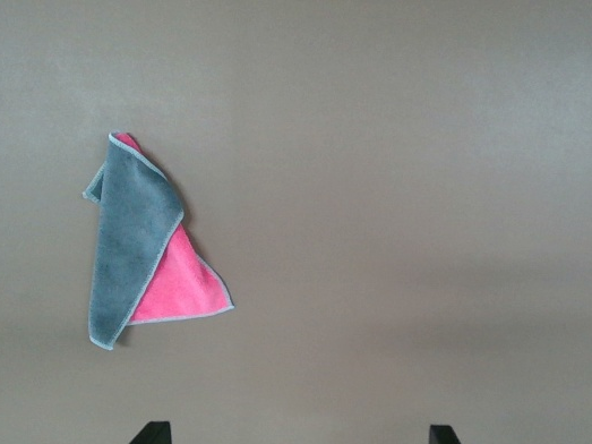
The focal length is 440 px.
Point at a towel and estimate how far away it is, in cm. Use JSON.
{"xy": [151, 278], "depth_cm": 55.0}
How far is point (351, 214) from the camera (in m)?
0.554
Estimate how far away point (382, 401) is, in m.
0.619
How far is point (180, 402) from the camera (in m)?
0.604
